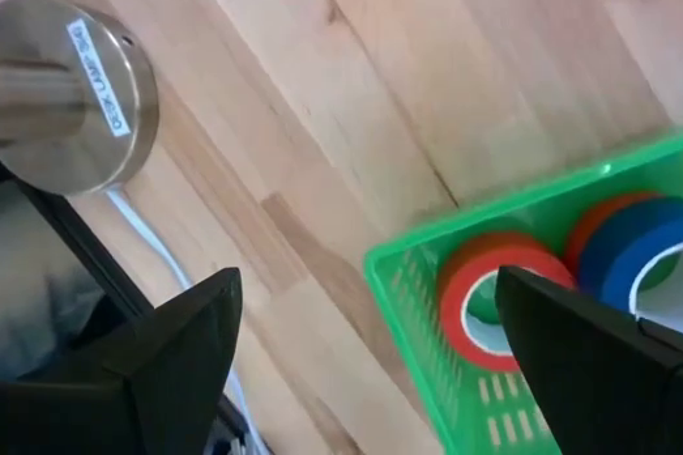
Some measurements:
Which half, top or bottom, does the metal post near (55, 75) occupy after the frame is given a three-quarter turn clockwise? bottom
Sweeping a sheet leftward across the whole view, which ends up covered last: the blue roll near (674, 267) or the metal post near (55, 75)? the metal post
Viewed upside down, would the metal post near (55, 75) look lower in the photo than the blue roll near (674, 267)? yes
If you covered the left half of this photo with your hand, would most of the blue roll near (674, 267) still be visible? yes
